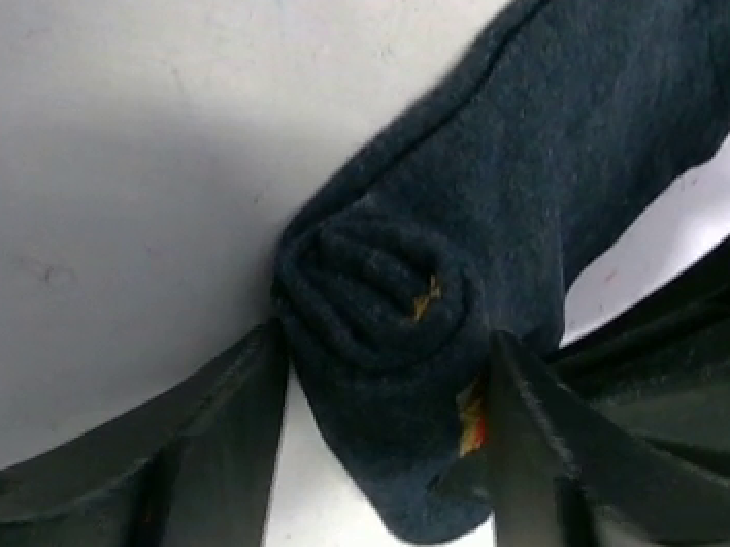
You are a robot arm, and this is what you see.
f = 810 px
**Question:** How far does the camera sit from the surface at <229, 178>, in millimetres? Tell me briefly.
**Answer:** The surface at <229, 178> sits about 132 millimetres away.

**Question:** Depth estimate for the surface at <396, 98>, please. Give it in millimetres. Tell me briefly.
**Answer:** 146 millimetres.

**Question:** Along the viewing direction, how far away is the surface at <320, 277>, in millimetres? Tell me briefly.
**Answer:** 141 millimetres.

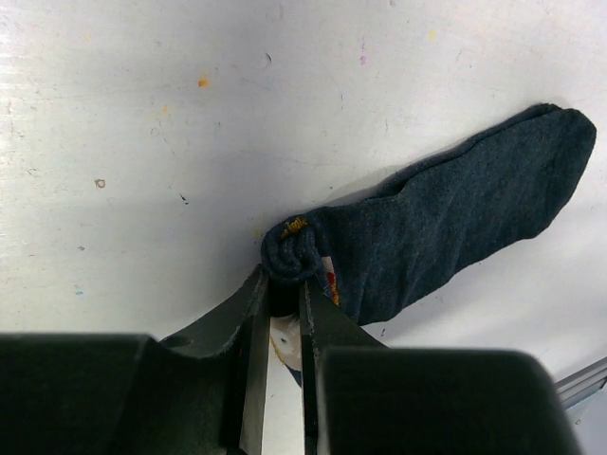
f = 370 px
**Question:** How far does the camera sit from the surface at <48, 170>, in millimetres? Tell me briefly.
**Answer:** The surface at <48, 170> sits about 104 millimetres away.

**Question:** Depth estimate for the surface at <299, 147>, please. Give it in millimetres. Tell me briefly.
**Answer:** 137 millimetres.

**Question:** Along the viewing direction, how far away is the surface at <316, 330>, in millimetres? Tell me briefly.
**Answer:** 83 millimetres.

